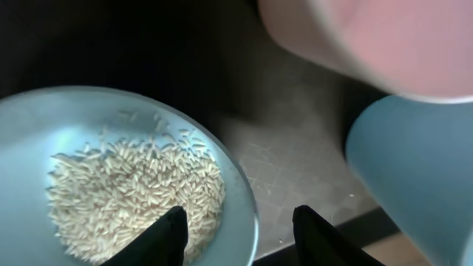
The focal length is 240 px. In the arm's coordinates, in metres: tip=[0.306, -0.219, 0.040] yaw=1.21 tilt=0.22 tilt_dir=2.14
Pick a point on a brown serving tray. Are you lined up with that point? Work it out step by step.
Brown serving tray: pixel (295, 170)
Where the gripper would land: (229, 185)
Offset right in the image ~ 0.043 m
Offset up in the image ~ -0.003 m
Image right, in the arm's axes = (cos(yaw), sin(yaw)) = (cos(1.21), sin(1.21)) = (0.353, 0.936)
Image up, in the arm's axes = (-sin(yaw), cos(yaw)) = (-0.936, 0.353)
Move = offset right * image right + offset up * image up = 0.043 * (0.353, 0.936) + (-0.003) * (-0.936, 0.353) = (0.018, 0.039) m
Target = tip + move = (0.306, -0.219) + (0.018, 0.039) = (0.324, -0.180) m
Length of the move = sqrt(0.018**2 + 0.039**2) = 0.043 m
Lined up (within 0.02 m)? 0.043 >= 0.02, so no
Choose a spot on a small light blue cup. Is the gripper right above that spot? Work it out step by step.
Small light blue cup: pixel (414, 170)
Where the gripper would land: (229, 185)
Offset right in the image ~ 0.063 m
Offset up in the image ~ 0.023 m
Image right, in the arm's axes = (cos(yaw), sin(yaw)) = (cos(1.21), sin(1.21)) = (0.353, 0.936)
Image up, in the arm's axes = (-sin(yaw), cos(yaw)) = (-0.936, 0.353)
Move = offset right * image right + offset up * image up = 0.063 * (0.353, 0.936) + 0.023 * (-0.936, 0.353) = (0.001, 0.067) m
Target = tip + move = (0.306, -0.219) + (0.001, 0.067) = (0.307, -0.152) m
Length of the move = sqrt(0.001**2 + 0.067**2) = 0.067 m
Lined up (within 0.02 m)? 0.067 >= 0.02, so no
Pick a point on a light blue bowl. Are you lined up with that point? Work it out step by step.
Light blue bowl: pixel (44, 125)
Where the gripper would land: (229, 185)
Offset right in the image ~ -0.081 m
Offset up in the image ~ 0.033 m
Image right, in the arm's axes = (cos(yaw), sin(yaw)) = (cos(1.21), sin(1.21)) = (0.353, 0.936)
Image up, in the arm's axes = (-sin(yaw), cos(yaw)) = (-0.936, 0.353)
Move = offset right * image right + offset up * image up = -0.081 * (0.353, 0.936) + 0.033 * (-0.936, 0.353) = (-0.059, -0.064) m
Target = tip + move = (0.306, -0.219) + (-0.059, -0.064) = (0.247, -0.283) m
Length of the move = sqrt((-0.059)**2 + (-0.064)**2) = 0.087 m
Lined up (within 0.02 m)? 0.087 >= 0.02, so no
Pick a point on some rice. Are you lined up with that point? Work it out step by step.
Rice: pixel (134, 188)
Where the gripper would land: (229, 185)
Offset right in the image ~ -0.048 m
Offset up in the image ~ -0.002 m
Image right, in the arm's axes = (cos(yaw), sin(yaw)) = (cos(1.21), sin(1.21)) = (0.353, 0.936)
Image up, in the arm's axes = (-sin(yaw), cos(yaw)) = (-0.936, 0.353)
Move = offset right * image right + offset up * image up = -0.048 * (0.353, 0.936) + (-0.002) * (-0.936, 0.353) = (-0.015, -0.046) m
Target = tip + move = (0.306, -0.219) + (-0.015, -0.046) = (0.291, -0.265) m
Length of the move = sqrt((-0.015)**2 + (-0.046)**2) = 0.048 m
Lined up (within 0.02 m)? 0.048 >= 0.02, so no
